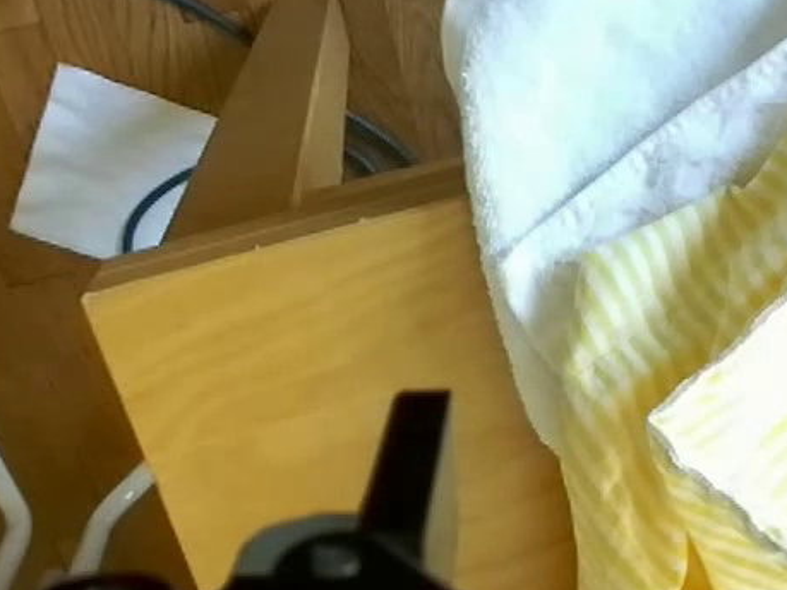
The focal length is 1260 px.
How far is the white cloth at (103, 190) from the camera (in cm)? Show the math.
Actual span: about 16.0 cm
Endpoints: (83, 253), (137, 90)
Apparent span = sqrt((137 - 83)^2 + (253 - 90)^2) = 172 px
Depth = focal length * actual span / apparent span = 1260 * 16.0 / 172 = 117.2 cm
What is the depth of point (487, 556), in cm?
46.6
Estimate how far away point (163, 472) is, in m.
0.432
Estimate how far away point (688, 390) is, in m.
0.359
